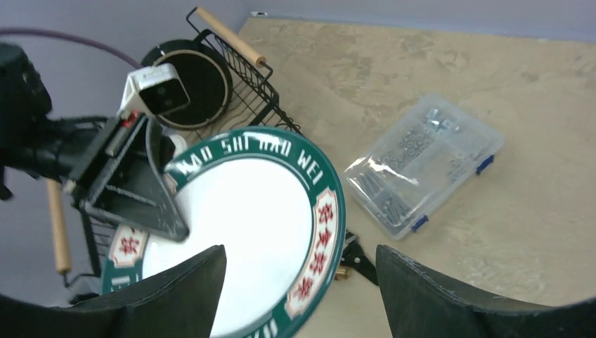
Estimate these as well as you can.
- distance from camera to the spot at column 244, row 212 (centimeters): 24.7
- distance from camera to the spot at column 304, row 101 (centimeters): 64.2
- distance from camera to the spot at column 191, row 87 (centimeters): 65.9
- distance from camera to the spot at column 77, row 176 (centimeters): 24.6
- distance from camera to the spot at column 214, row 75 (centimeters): 66.7
